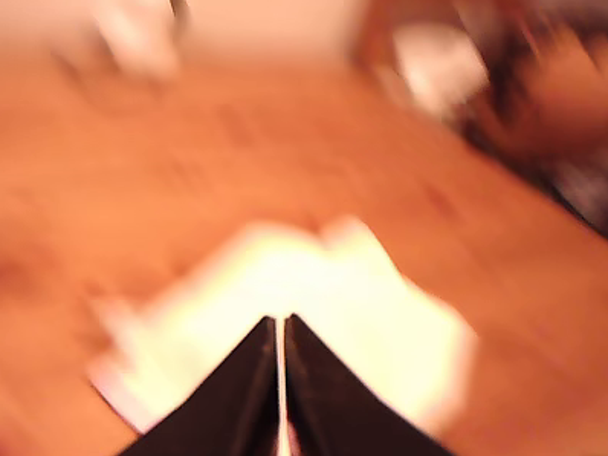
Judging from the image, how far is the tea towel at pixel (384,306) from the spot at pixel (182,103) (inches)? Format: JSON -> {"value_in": 13.8}
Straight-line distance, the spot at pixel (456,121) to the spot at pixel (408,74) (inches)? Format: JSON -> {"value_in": 4.4}
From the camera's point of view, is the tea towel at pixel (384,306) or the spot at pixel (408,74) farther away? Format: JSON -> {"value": "spot at pixel (408,74)"}
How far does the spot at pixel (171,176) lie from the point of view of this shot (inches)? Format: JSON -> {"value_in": 24.1}
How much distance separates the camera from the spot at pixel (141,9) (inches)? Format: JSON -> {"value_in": 30.2}
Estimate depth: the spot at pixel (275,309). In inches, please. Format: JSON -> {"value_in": 19.6}
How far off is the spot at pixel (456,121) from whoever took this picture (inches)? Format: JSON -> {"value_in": 40.5}
